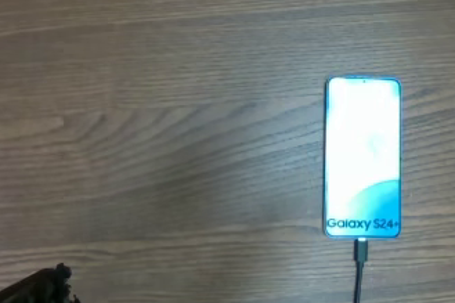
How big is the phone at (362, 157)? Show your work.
Real size ≈ 15.8 cm
Endpoints: (362, 76), (362, 237)
Size in pixels = 237 − 76 = 161 px
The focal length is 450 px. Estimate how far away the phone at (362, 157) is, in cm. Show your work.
Depth = focal length × real size / size in pixels = 450 × 15.8 / 161 = 44.2 cm
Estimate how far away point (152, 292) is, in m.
0.43
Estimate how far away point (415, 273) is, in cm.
44.5
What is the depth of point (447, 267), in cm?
44.7
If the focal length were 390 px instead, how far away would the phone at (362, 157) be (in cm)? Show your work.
Depth = focal length × real size / size in pixels = 390 × 15.8 / 161 = 38.3 cm
